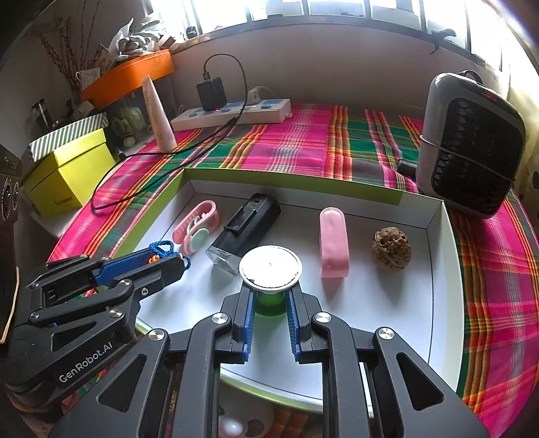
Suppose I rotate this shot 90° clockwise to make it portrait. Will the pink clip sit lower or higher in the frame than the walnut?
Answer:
higher
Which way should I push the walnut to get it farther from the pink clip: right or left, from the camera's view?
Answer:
right
